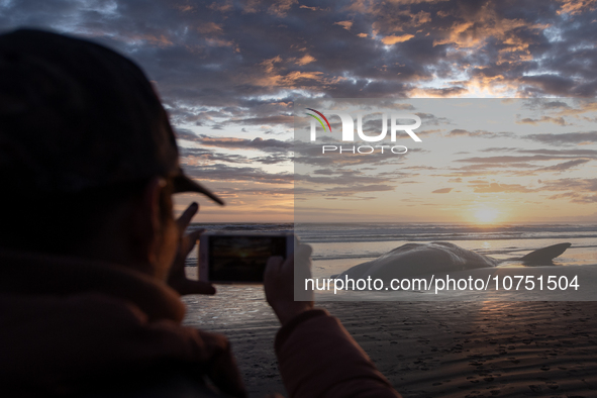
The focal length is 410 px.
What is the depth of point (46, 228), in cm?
36.5
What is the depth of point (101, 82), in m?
0.378
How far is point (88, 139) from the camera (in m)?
0.370
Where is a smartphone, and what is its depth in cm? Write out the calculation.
Position in the image: (239, 255)
Opposite edges: (198, 264), (293, 244)
Size in the image = √((293 − 198)² + (264 − 244)²) = 97 px
True size ≈ 14.0 cm
Distance = focal length × true size / size in the image = 410 × 14.0 / 97 = 59.2 cm
